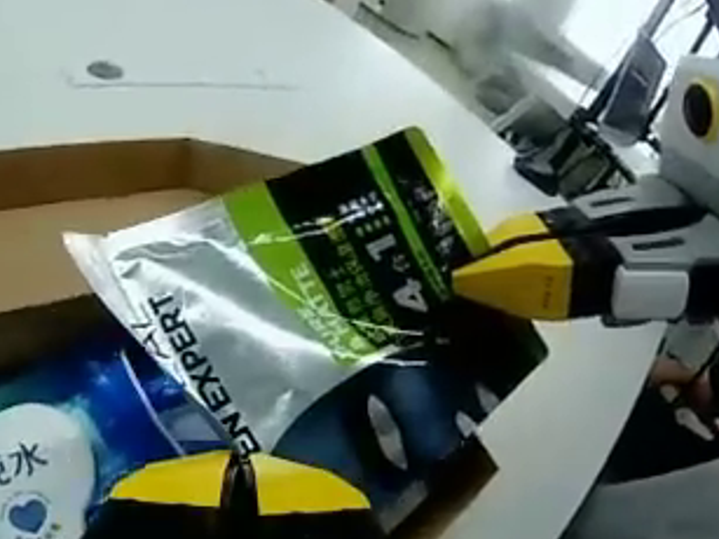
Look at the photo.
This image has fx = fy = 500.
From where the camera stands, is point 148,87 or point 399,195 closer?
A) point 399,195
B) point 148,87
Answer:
A
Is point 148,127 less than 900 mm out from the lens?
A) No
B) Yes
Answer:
B
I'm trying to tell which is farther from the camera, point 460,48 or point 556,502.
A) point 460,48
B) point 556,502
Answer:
A
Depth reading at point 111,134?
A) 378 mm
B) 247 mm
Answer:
A
